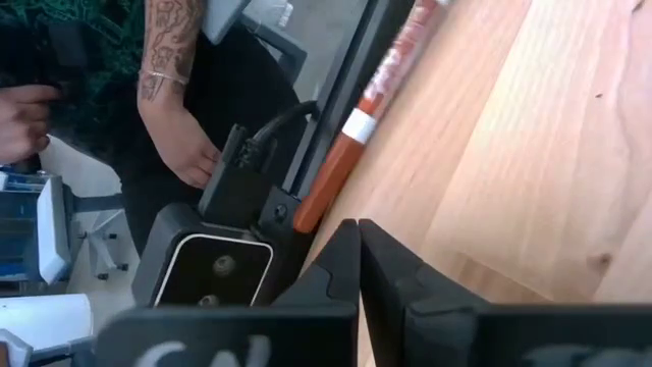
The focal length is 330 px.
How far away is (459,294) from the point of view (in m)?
0.061

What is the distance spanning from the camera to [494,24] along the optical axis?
12.0 cm

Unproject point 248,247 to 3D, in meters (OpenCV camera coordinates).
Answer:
(-0.031, 0.026, 0.136)

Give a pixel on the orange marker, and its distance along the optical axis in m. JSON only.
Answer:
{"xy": [350, 138], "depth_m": 0.140}

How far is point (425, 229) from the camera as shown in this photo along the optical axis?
118mm

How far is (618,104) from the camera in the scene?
9.2cm

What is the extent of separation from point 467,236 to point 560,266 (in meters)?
0.026

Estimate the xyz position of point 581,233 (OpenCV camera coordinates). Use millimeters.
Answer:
(71, 14, 90)

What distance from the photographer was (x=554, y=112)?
10.1 cm

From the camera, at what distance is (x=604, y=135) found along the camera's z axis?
9.2 cm

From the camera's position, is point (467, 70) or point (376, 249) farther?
point (467, 70)

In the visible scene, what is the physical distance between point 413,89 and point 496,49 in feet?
0.107

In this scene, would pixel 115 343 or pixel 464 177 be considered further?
pixel 464 177

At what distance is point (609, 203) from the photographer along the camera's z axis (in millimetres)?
88

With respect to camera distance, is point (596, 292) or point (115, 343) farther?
point (596, 292)

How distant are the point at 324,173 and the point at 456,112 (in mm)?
57

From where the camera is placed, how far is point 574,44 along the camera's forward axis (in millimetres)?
102
